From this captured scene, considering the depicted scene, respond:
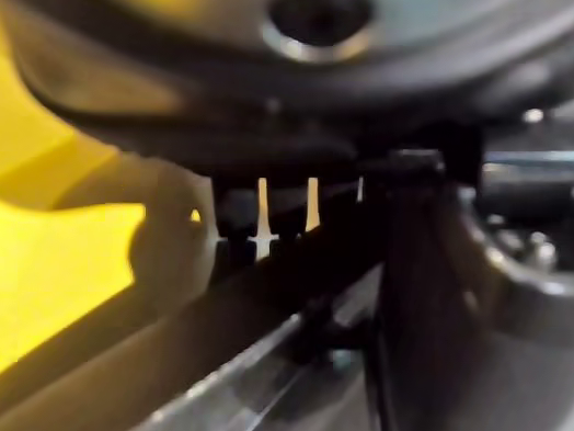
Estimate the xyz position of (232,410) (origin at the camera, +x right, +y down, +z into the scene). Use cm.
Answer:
(-1.1, 3.9, 6.6)

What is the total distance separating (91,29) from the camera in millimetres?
47

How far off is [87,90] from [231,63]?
0.026 meters

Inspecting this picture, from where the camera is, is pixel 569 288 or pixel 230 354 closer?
pixel 569 288

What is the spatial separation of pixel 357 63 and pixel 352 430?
0.268 feet

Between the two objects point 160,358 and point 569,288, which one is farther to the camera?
point 160,358

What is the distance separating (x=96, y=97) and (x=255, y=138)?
2.6cm

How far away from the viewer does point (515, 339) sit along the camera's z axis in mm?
39

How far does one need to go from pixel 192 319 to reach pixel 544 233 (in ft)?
0.216

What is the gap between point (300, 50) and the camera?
4.7 cm

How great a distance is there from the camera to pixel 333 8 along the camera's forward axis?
44mm

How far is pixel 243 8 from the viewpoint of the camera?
0.044 metres

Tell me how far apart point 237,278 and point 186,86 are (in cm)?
4.5

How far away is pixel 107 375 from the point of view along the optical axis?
0.064 metres

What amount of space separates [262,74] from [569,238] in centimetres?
4.8

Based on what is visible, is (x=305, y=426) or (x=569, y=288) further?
(x=305, y=426)

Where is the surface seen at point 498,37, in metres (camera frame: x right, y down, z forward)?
(0.028, -0.023, 0.041)

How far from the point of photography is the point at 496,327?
0.039 metres

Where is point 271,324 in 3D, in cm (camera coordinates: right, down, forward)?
(-0.3, 2.2, 6.6)

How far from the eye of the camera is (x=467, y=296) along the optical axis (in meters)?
0.042

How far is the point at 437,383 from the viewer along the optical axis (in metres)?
0.050
